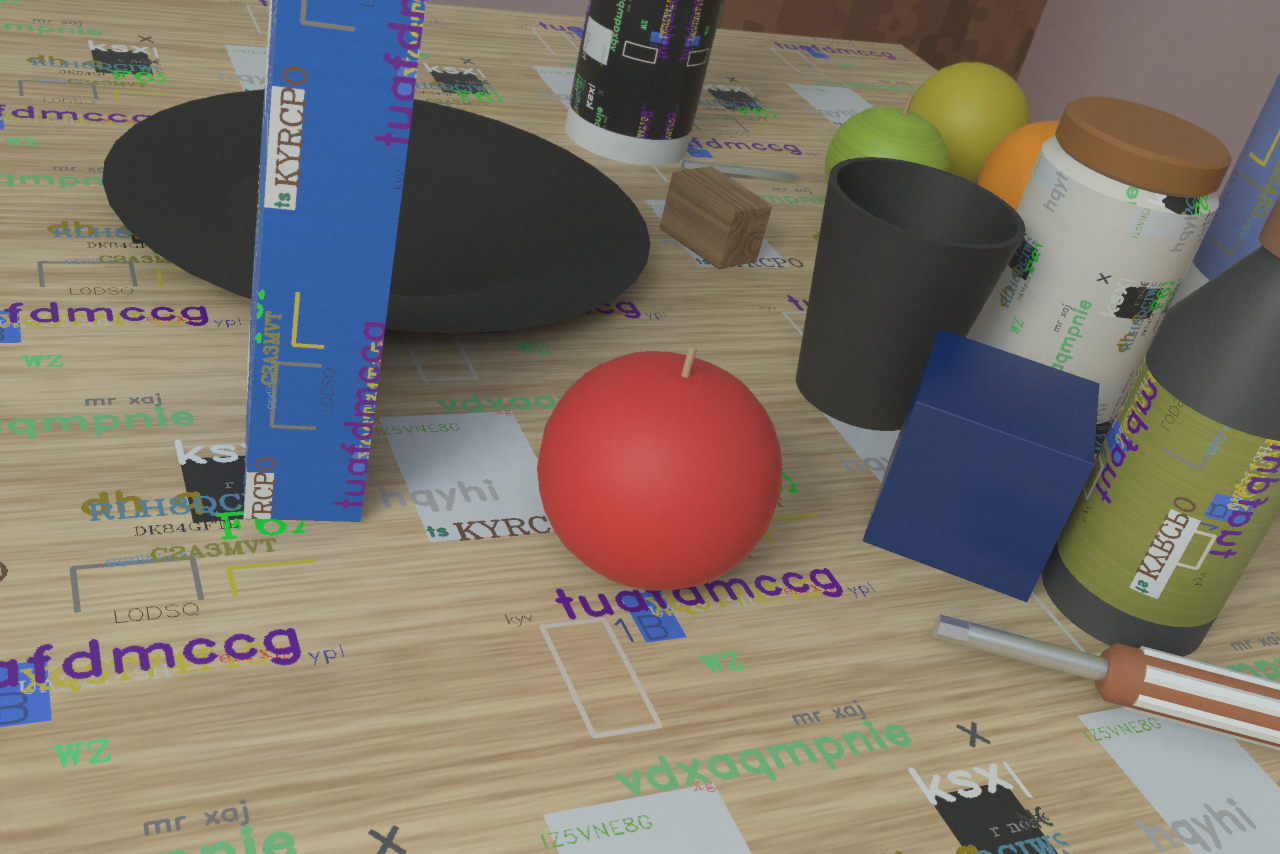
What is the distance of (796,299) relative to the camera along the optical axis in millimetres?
634

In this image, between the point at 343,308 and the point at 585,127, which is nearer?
the point at 343,308

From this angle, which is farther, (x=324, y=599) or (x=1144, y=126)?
(x=1144, y=126)

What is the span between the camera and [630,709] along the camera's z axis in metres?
0.389

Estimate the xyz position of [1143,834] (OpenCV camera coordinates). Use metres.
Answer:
(0.146, 0.118, 0.391)

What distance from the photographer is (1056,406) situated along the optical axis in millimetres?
468

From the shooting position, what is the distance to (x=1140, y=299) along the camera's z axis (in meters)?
0.544

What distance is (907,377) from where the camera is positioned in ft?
1.744

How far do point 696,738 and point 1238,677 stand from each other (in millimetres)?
180

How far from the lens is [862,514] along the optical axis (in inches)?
19.55

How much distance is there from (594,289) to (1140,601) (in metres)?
0.248

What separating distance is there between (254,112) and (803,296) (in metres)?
0.276

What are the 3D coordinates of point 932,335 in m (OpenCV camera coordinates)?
(0.112, -0.035, 0.519)

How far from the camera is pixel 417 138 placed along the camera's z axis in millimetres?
671

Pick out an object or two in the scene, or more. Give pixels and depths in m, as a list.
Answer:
- cup [895, 282]: 0.504 m
- plate [460, 222]: 0.617 m

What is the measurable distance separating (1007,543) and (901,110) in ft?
1.045

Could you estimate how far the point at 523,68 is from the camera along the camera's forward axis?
2.681 ft

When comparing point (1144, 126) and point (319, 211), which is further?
point (1144, 126)
